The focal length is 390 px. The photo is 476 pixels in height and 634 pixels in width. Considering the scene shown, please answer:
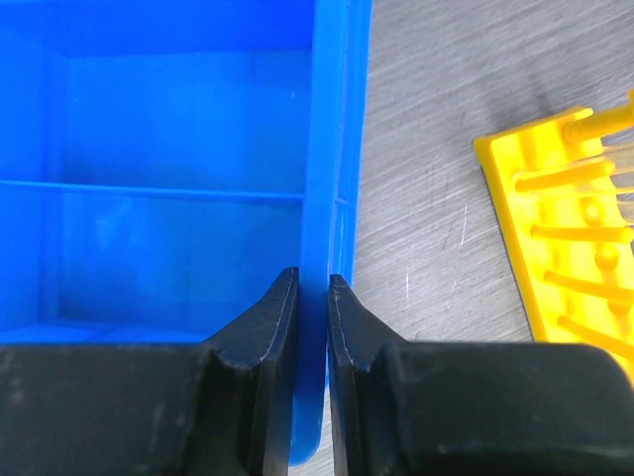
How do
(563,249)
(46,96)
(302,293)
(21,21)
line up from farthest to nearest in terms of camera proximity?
(563,249) → (46,96) → (21,21) → (302,293)

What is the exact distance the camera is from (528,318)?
268mm

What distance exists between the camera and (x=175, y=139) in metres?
0.202

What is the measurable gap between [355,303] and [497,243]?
194 mm

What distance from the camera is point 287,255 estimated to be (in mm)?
197

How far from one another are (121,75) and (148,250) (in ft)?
0.308

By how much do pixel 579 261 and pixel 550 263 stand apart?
20 millimetres

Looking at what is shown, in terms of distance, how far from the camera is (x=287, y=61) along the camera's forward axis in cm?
18.9

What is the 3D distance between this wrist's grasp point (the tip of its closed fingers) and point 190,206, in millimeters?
93

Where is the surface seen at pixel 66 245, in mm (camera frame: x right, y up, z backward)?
(-144, -5, -220)

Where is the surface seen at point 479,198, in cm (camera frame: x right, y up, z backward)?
(11.0, 2.6, -26.4)

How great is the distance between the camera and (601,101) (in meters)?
0.268

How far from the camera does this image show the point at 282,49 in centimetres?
18.8

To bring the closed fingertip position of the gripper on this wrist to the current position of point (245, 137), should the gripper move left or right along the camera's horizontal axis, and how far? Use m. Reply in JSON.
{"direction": "left", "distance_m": 0.034}

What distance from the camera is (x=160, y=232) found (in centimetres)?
21.2

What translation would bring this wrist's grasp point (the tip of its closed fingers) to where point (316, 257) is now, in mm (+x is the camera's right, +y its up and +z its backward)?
(2, 12, 27)

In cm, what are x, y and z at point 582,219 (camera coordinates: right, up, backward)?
(17.6, 1.2, -25.6)

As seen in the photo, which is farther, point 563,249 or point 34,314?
point 563,249

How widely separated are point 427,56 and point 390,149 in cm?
6.7

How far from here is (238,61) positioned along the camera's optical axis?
19.3 centimetres

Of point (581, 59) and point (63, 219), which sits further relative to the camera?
point (581, 59)

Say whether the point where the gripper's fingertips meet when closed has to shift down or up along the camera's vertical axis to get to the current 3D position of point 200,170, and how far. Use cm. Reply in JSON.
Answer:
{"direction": "up", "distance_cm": 5.3}

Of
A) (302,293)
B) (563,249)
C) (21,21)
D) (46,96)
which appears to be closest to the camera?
(302,293)

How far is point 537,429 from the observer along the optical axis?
0.030 m

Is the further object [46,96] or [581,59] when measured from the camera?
[581,59]

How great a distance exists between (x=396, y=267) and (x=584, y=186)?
0.116 metres
